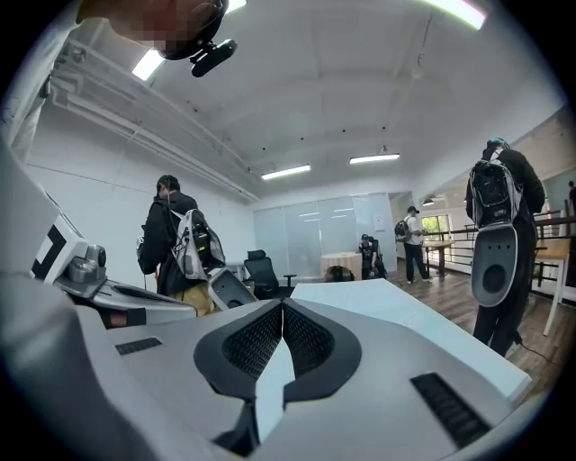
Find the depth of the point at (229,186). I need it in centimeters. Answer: 302.0
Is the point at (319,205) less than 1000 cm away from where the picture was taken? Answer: yes
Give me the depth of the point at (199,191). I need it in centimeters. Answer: 267.9
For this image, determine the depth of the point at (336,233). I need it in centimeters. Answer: 371.4
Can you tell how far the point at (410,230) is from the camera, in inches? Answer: 82.1
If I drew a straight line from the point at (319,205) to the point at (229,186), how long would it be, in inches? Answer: 97.7
